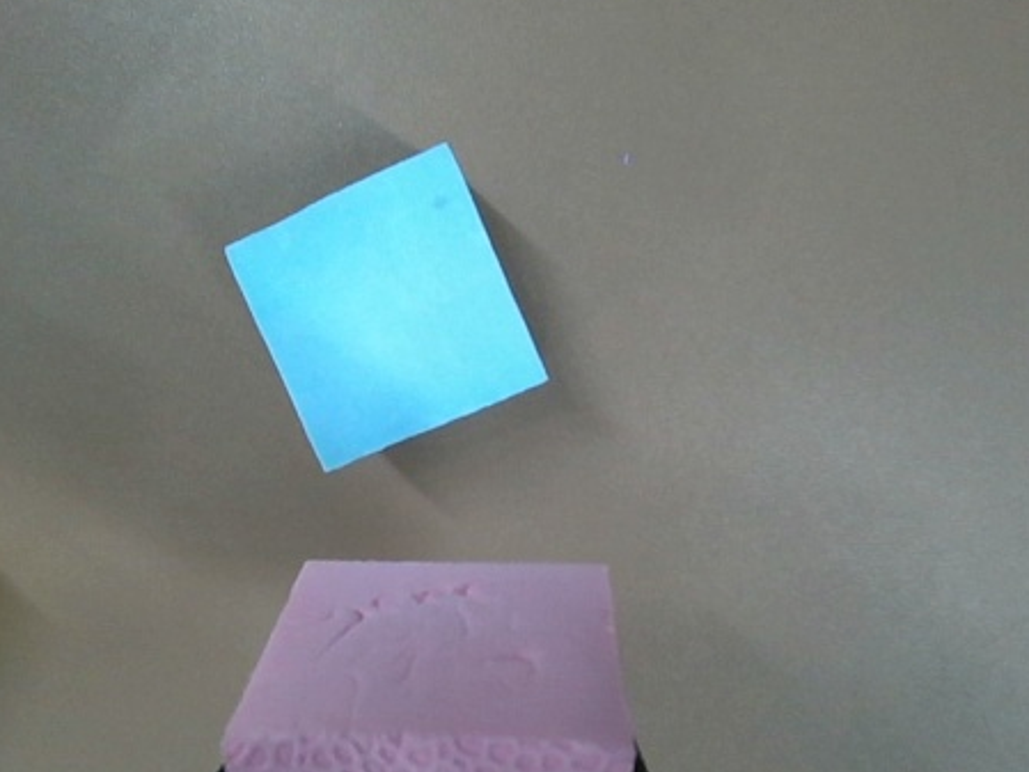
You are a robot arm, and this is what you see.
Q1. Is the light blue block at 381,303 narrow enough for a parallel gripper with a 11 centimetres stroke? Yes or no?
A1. Yes

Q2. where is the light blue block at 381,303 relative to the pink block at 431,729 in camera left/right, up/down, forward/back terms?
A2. 1.9 centimetres to the left / 7.4 centimetres up / 8.9 centimetres forward

